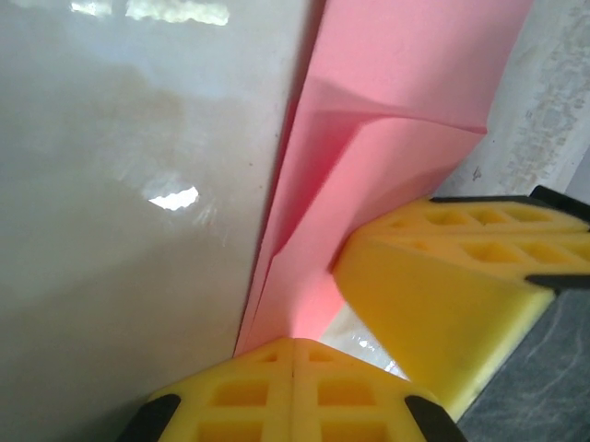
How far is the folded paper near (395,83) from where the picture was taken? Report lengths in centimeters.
7.5
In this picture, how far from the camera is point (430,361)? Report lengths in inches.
2.7
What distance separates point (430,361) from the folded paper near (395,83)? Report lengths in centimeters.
5.6
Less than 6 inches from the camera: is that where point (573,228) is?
yep
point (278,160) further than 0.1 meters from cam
nope
